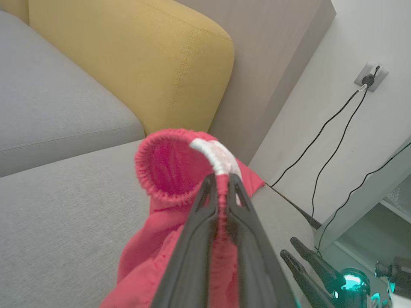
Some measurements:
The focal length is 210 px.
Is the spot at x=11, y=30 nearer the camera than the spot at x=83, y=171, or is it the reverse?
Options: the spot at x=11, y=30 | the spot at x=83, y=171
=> the spot at x=83, y=171
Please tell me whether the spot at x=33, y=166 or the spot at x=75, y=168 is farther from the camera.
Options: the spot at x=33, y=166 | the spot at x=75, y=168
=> the spot at x=33, y=166
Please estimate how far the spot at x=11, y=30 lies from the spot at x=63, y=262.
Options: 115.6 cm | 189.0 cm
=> 115.6 cm
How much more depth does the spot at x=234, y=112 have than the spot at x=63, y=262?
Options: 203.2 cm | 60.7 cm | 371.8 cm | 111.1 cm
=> 60.7 cm
